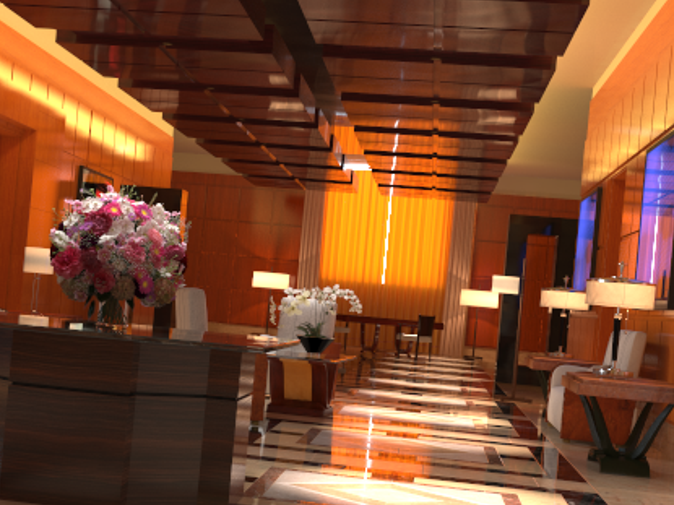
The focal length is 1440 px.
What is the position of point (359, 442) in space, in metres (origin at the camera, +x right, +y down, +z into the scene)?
(0.15, 1.32, 10.06)

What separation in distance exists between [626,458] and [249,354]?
4.11 m

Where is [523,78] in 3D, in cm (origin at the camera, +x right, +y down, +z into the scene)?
(178, -168, 1438)

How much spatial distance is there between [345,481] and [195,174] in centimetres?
2652

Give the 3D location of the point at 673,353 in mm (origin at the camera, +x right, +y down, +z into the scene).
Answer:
(2546, 776, 11461)

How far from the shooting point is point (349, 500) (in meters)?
7.00

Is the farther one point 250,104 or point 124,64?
point 250,104

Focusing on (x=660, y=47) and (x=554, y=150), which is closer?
(x=660, y=47)

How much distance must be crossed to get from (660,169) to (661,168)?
88 mm

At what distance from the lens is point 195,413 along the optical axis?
6201 millimetres

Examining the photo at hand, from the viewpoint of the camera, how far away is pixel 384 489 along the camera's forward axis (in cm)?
758

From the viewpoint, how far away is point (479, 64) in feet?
45.3

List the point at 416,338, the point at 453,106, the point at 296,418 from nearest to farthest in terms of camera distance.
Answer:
the point at 296,418, the point at 453,106, the point at 416,338

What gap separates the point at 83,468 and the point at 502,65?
28.7 feet

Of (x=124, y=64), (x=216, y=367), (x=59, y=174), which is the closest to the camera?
(x=216, y=367)

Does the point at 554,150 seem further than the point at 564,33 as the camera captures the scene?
Yes

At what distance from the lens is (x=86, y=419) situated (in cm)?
586

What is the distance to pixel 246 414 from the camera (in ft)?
21.5

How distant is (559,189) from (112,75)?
1884 centimetres

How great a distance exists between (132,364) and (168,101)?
12.4 m

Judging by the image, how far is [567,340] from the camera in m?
20.0

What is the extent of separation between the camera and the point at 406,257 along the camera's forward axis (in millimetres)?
33369

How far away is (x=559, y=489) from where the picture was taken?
844cm
